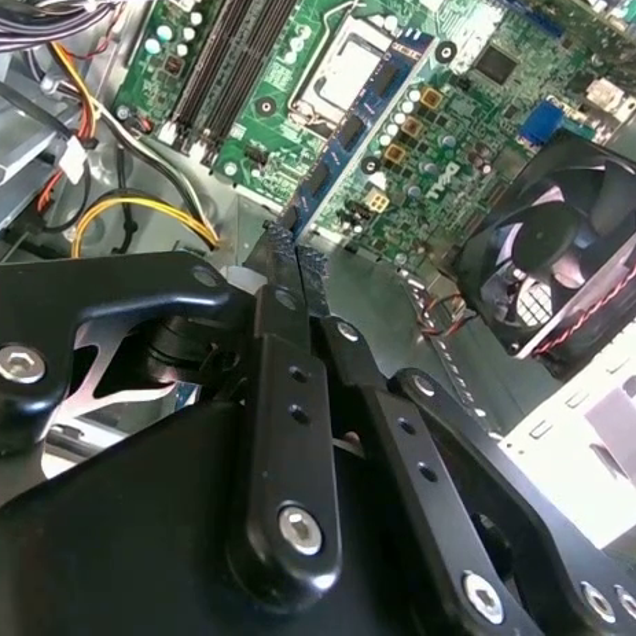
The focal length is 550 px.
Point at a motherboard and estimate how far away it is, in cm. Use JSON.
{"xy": [320, 96], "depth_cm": 31.3}
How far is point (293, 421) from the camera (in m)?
0.08
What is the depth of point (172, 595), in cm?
5.8
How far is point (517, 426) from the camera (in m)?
0.25
